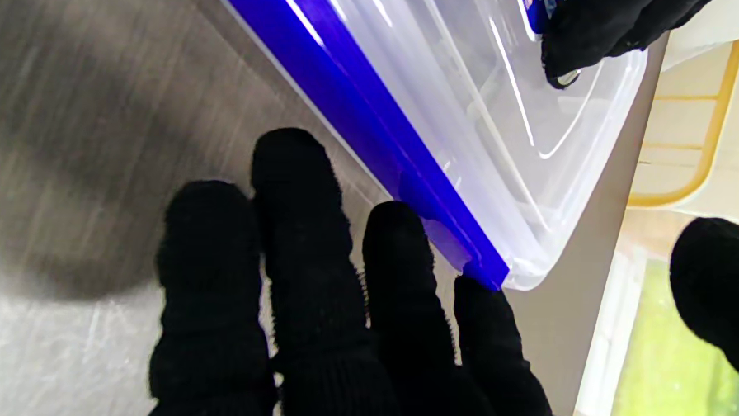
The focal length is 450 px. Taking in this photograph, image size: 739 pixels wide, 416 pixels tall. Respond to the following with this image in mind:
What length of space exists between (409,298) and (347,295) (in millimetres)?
33

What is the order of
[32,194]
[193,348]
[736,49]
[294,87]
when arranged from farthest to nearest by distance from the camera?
[736,49], [294,87], [32,194], [193,348]

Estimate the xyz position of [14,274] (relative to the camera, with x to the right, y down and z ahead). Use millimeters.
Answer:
(-87, 16, 125)

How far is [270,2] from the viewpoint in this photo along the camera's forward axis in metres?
0.086

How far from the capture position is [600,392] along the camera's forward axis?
16.25 inches

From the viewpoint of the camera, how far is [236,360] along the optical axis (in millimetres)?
88

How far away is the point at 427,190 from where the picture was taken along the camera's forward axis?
12.2 centimetres

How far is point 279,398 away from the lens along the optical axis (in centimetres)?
9.1

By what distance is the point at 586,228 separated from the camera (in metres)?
0.376

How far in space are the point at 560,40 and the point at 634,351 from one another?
14.64 inches

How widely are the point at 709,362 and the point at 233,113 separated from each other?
40.9 centimetres

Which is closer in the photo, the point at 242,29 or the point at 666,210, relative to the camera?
the point at 242,29

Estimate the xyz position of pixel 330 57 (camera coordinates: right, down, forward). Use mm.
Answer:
(-8, -30, 92)

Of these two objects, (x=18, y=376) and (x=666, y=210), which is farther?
(x=666, y=210)

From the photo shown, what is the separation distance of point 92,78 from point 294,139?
2.38 inches

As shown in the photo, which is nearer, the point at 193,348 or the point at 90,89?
the point at 193,348

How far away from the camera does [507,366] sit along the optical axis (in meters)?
0.125

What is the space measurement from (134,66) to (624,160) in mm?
414

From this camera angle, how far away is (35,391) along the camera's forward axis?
0.436 feet

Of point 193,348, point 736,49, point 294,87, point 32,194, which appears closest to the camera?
point 193,348

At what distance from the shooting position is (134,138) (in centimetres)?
13.5

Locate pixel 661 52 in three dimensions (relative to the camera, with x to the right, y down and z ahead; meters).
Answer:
(0.295, -0.158, 0.413)

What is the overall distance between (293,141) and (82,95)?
2.41 inches
